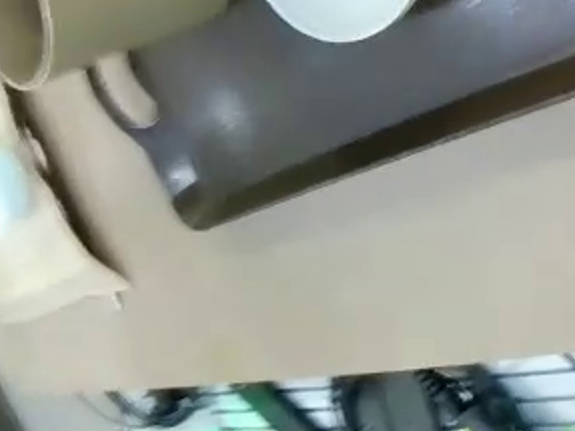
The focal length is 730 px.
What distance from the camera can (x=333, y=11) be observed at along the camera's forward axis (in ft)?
1.344

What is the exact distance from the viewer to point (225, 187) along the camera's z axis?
1.919 feet

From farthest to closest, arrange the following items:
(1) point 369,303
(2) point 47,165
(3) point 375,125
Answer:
1. (2) point 47,165
2. (1) point 369,303
3. (3) point 375,125

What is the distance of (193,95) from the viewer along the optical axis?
56.5 cm

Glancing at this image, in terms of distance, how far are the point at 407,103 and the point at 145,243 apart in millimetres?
339

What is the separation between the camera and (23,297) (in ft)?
2.874

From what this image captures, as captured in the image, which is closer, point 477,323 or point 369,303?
point 477,323

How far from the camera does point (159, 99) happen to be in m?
0.590

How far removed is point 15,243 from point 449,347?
57.8 centimetres

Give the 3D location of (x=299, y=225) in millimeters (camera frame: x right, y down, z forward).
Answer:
(9, 8, 556)

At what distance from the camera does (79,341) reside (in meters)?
0.882

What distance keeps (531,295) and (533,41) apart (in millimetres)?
164

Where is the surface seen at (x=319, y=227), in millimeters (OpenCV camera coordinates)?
(24, 9, 543)

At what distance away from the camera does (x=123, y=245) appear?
2.367ft

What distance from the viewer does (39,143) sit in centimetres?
74.1

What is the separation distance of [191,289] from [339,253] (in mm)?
193

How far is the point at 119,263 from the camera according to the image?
739 mm

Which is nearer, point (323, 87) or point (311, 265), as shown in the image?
point (323, 87)

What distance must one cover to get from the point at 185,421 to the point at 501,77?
2.584 feet

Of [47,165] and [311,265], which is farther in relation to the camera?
[47,165]

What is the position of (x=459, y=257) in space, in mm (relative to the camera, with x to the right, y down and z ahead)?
(114, 27, 473)

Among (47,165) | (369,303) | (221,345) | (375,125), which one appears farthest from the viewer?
(47,165)

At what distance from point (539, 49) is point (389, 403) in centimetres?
48.4
